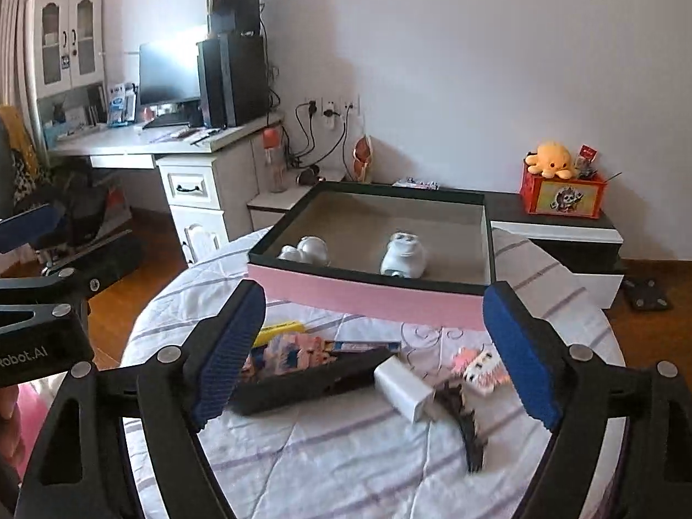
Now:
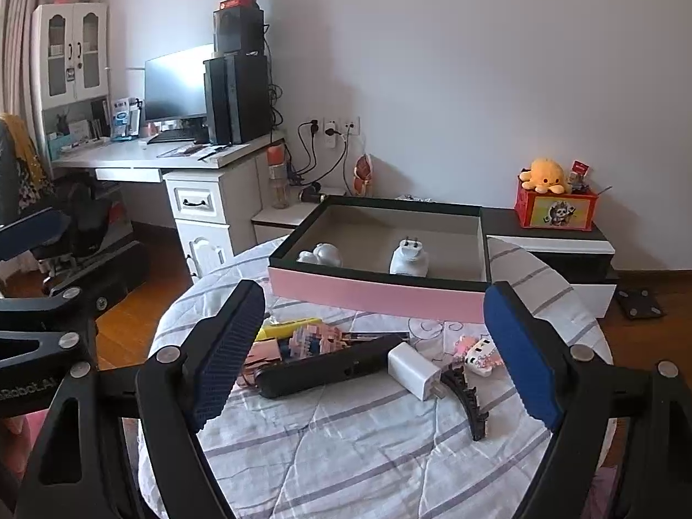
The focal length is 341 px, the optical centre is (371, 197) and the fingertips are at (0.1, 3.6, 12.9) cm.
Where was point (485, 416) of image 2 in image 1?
[483, 444]
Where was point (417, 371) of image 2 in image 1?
[407, 392]
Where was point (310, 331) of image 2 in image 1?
[288, 341]
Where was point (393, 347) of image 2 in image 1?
[380, 363]
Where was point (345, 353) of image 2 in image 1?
[326, 367]
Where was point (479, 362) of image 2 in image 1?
[480, 381]
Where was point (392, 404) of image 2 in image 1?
[379, 426]
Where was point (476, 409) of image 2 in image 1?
[473, 436]
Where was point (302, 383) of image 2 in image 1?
[278, 399]
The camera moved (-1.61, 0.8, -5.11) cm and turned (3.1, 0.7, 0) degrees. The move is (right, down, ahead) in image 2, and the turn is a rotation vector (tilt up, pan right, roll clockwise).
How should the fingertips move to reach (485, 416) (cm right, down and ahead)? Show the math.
Match in image 1: (483, 444)
Lens distortion: too large to triangulate
Estimated depth ≈ 23.7 cm
Right of the camera ≈ 9.8 cm
Down from the camera ≈ 18.9 cm
From the fingertips = (right, down, depth) - fingertips = (9.8, 18.9, 23.7) - (0.1, 3.6, 12.9) = (9.7, 15.3, 10.8) cm
Between the fingers? no
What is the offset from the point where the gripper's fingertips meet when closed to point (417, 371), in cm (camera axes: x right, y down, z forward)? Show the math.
Match in image 1: (407, 392)
Lens distortion: too large to triangulate
Estimated depth ≈ 27.1 cm
Right of the camera ≈ 4.0 cm
Down from the camera ≈ 15.4 cm
From the fingertips = (right, down, depth) - fingertips = (4.0, 15.4, 27.1) - (0.1, 3.6, 12.9) = (3.9, 11.8, 14.2) cm
Between the fingers? no
